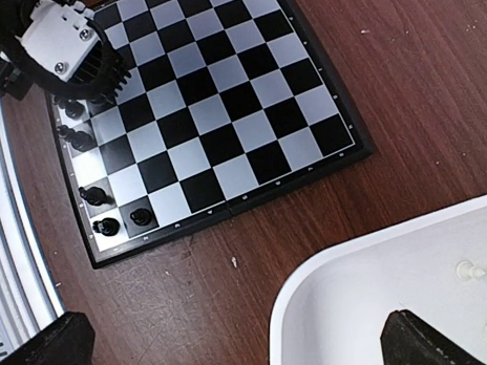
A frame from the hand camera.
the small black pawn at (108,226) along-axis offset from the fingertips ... 7.4 inches
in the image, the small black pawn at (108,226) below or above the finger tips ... above
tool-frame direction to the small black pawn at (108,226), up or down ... down
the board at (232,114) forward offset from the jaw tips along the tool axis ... 9.8 inches
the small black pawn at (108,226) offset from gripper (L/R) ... left by 4.5 inches
